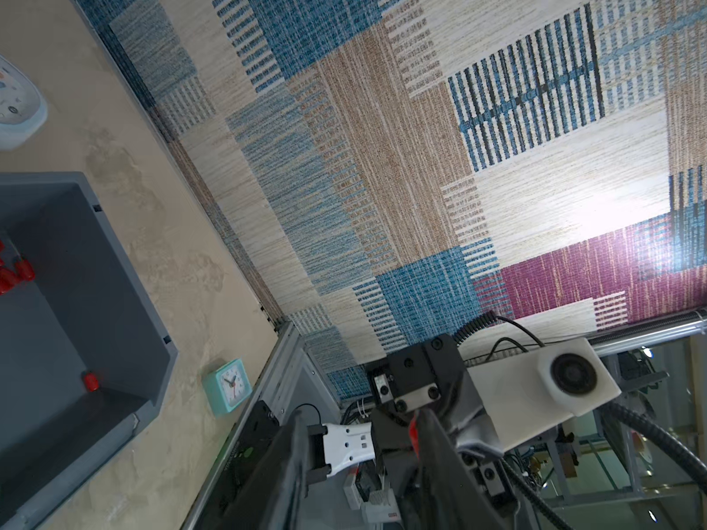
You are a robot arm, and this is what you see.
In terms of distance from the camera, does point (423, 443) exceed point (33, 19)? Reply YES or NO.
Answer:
NO
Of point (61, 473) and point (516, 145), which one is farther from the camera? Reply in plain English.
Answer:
Point (516, 145) is further away.
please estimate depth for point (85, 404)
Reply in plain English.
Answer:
That's 0.330m.
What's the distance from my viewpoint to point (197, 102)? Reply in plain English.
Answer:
It's roughly 0.561m from the lens.
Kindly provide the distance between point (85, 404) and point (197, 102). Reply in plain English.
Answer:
Looks like 0.483m.
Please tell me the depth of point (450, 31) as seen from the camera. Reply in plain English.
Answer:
The depth is 0.448m.
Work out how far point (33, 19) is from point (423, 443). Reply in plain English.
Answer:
Straight line: 0.666m.
